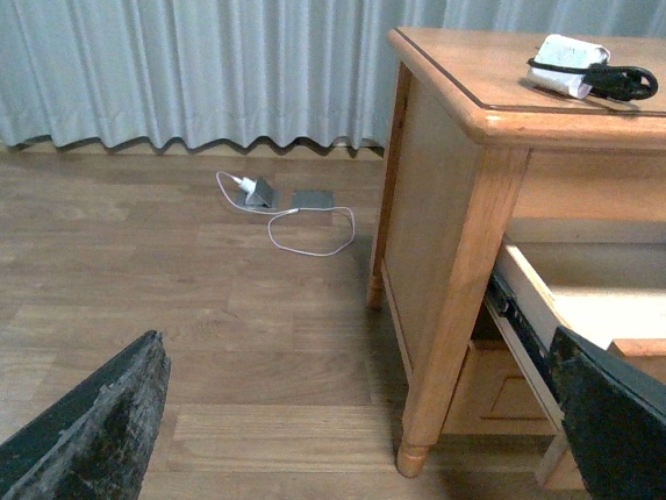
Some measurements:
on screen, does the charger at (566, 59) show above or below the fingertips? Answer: Above.
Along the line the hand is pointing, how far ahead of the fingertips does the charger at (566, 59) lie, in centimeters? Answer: Approx. 30 centimeters.
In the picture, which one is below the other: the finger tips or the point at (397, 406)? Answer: The point at (397, 406).
